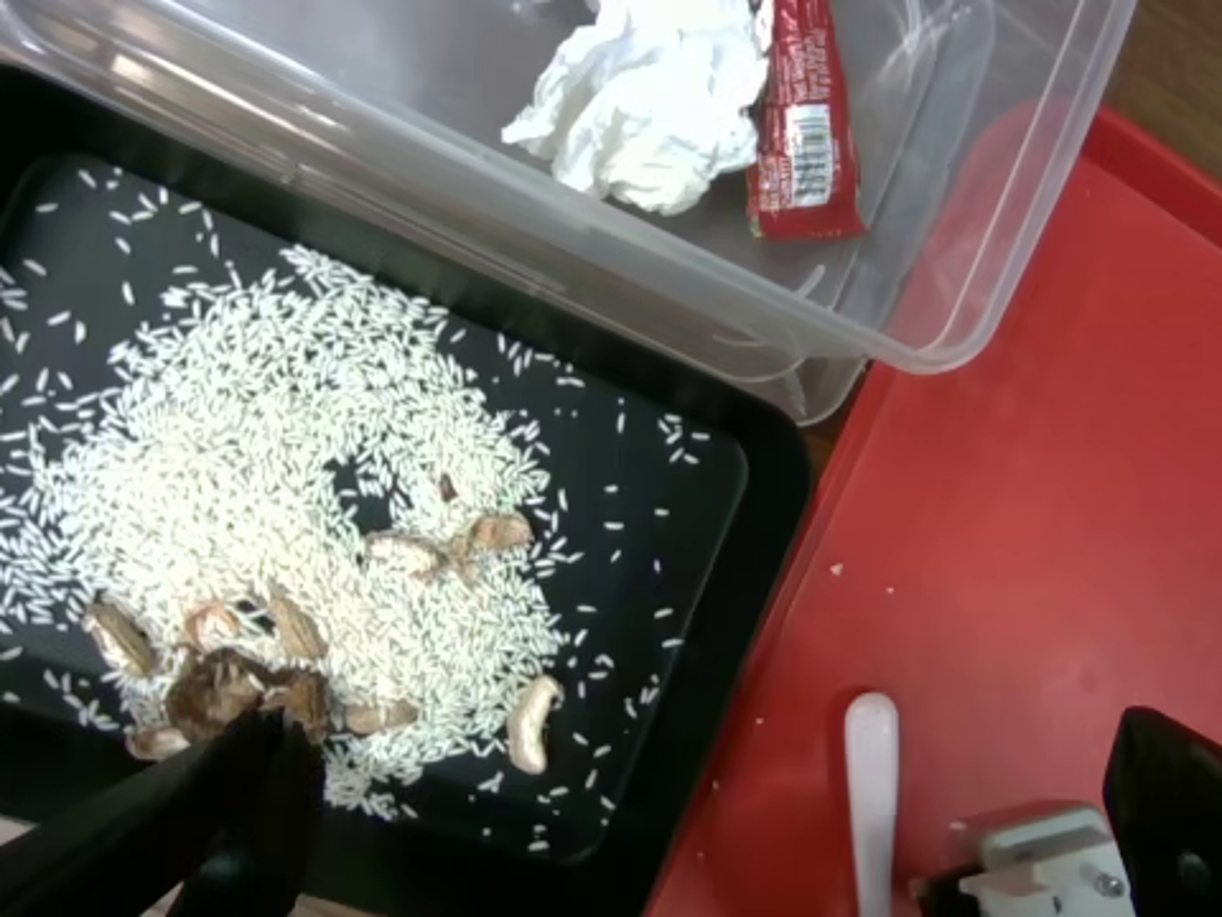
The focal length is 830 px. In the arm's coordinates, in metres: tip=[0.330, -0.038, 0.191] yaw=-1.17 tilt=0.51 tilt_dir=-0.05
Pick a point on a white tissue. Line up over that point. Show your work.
White tissue: pixel (637, 123)
Spot straight below the gripper: (573, 558)
Error right in the picture: about 0.015 m
Error up in the picture: about 0.141 m
Picture right, in the arm's axes = (cos(yaw), sin(yaw)) = (cos(-1.17), sin(-1.17)) = (0.390, -0.921)
Picture up, in the arm's axes = (-sin(yaw), cos(yaw)) = (0.921, 0.390)
Move = error right * picture right + error up * picture up = 0.015 * (0.390, -0.921) + 0.141 * (0.921, 0.390) = (0.136, 0.041) m
Goal = tip + move = (0.330, -0.038) + (0.136, 0.041) = (0.466, 0.003) m
Length of the move = sqrt(0.136^2 + 0.041^2) = 0.142 m
Lined up before the move (within 0.02 m)? 0.142 >= 0.02, so no
